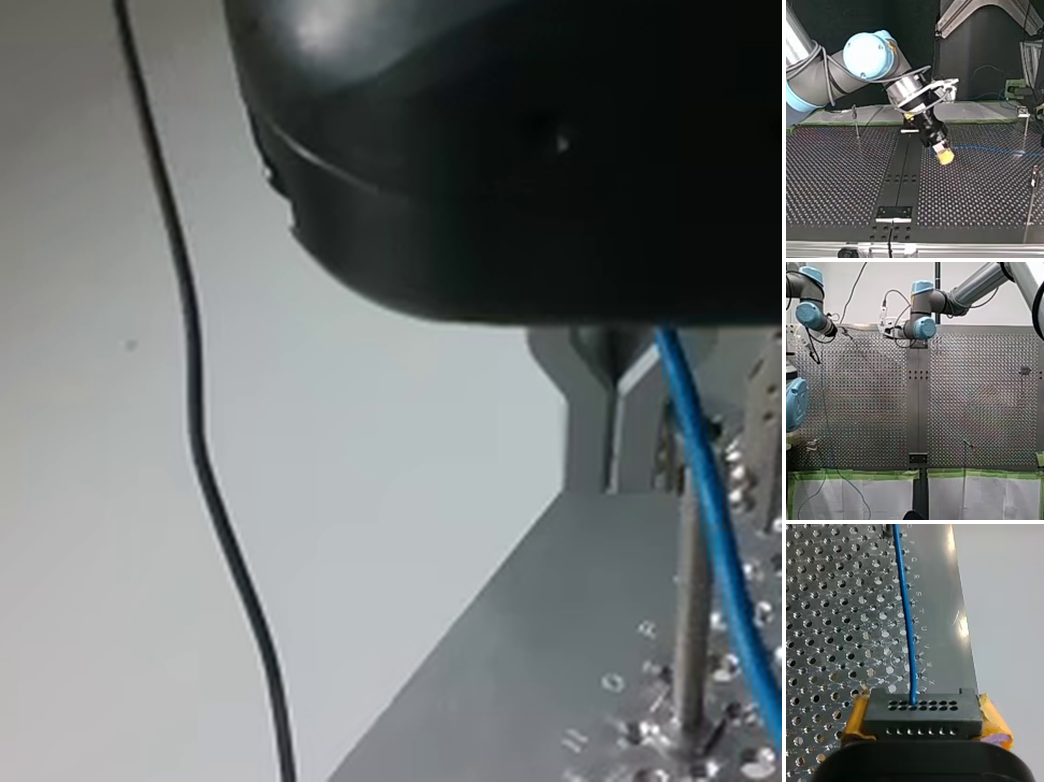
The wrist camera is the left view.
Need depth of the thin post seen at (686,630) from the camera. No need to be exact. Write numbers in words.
Twenty-six centimetres.
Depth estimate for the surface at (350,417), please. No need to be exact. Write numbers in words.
One hundred thirty-four centimetres.
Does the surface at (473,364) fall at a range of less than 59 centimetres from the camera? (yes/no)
No.
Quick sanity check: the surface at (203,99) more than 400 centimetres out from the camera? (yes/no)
No.
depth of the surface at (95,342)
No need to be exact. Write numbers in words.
One hundred fifty centimetres.
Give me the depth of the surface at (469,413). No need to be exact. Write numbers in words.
One hundred thirty-one centimetres.
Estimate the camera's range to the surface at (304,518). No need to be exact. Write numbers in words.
One hundred twenty-five centimetres.
